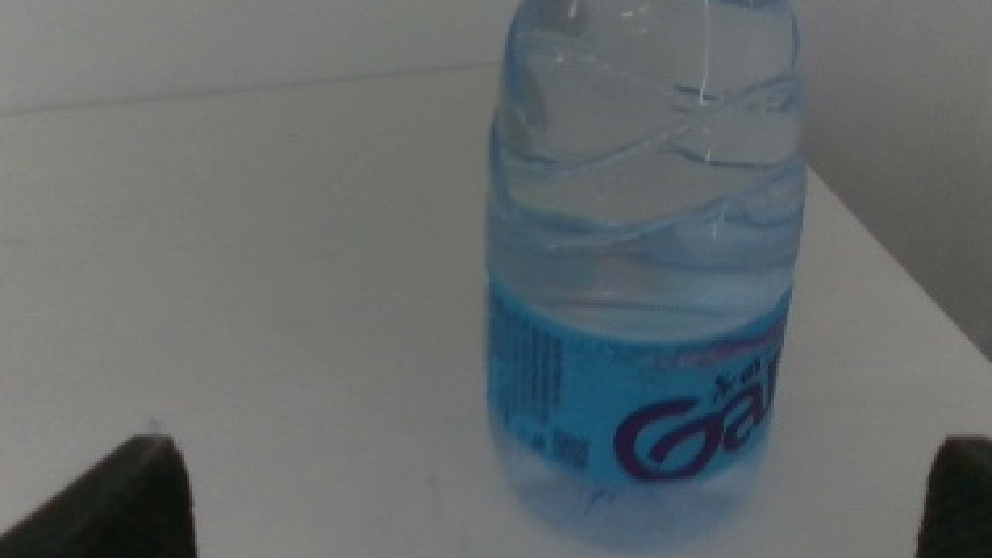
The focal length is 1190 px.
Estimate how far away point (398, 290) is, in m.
0.350
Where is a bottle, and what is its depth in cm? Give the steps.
Location: (651, 188)
Opposite edges: (490, 134), (798, 134)
Apparent span = 798 - 490 = 308 px
Actual span ≈ 6.0 cm
Depth = focal length × actual span / apparent span = 1190 × 6.0 / 308 = 23.2 cm
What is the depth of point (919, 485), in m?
0.288
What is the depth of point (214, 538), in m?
0.271
